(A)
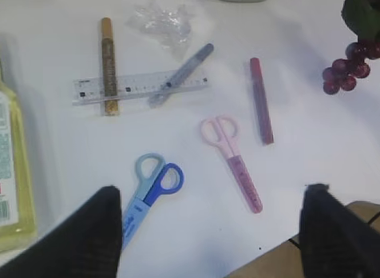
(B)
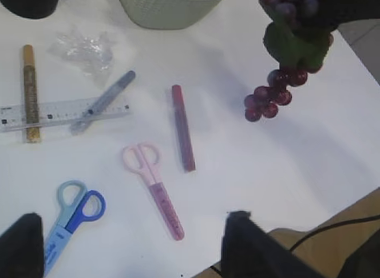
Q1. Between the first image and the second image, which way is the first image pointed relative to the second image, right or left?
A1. left

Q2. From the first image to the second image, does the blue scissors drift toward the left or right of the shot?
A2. left

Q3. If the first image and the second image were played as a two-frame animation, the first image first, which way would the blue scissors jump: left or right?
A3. left

